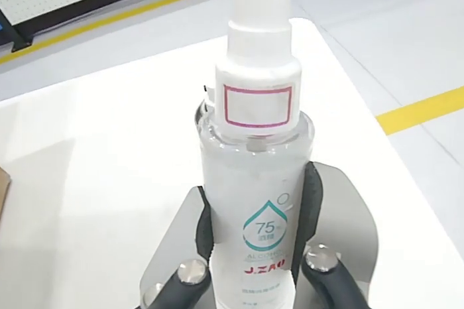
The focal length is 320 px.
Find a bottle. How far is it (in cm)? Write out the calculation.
Pixel: (257, 137)
Opposite edges: (201, 142), (313, 131)
Span in the image = √((313 − 201)² + (142 − 131)²) = 113 px
Physical span ≈ 3.4 cm
Distance from the camera = focal length × physical span ÷ span in the image = 320 × 3.4 ÷ 113 = 9.6 cm
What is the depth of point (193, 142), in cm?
31.6
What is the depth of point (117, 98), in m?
0.379
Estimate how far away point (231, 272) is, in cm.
12.3
